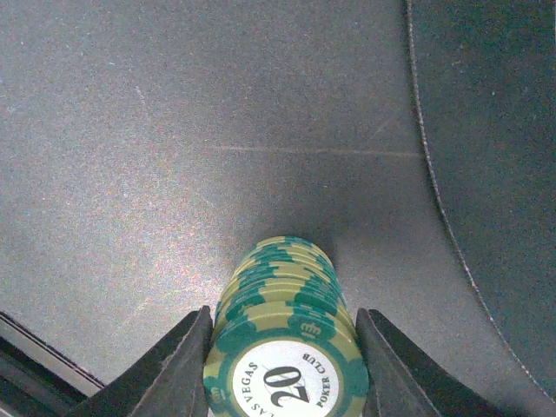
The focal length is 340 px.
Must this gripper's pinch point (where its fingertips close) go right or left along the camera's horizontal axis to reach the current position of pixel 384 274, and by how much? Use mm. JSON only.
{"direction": "right", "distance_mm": 39}

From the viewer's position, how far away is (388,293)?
0.426ft

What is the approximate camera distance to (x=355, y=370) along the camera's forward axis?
69 millimetres

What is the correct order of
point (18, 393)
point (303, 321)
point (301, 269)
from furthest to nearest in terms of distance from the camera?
point (18, 393), point (301, 269), point (303, 321)

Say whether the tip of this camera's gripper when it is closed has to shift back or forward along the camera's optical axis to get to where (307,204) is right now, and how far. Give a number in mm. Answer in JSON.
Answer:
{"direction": "forward", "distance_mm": 29}

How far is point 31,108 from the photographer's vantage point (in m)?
0.122

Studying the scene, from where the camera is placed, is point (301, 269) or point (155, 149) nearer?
point (301, 269)

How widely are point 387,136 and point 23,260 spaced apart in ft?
0.487

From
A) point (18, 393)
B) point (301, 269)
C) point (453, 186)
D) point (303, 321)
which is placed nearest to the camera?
point (303, 321)

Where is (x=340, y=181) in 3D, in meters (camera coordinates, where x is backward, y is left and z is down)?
(-0.122, -0.024, -0.010)

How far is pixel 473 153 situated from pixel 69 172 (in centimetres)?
14.6

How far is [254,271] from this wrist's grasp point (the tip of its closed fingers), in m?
0.018

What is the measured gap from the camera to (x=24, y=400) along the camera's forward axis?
0.489ft

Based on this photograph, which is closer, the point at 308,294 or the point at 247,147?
the point at 308,294

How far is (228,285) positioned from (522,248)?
4.18 inches

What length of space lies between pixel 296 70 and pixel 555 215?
0.342ft

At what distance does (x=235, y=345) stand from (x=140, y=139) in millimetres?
83

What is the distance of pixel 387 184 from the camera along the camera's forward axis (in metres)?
0.121

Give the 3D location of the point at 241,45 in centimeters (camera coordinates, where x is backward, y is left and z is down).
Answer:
(-11.4, 1.1, -5.5)

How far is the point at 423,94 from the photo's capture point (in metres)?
0.113

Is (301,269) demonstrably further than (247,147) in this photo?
No

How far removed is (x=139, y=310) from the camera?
137mm

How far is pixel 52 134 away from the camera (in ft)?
0.405

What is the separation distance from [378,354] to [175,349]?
39 mm

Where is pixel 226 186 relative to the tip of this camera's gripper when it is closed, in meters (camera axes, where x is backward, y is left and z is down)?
(-0.029, 0.020, -0.042)

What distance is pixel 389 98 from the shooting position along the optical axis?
0.115m

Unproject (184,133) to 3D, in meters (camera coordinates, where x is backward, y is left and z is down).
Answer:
(-0.121, 0.032, -0.027)
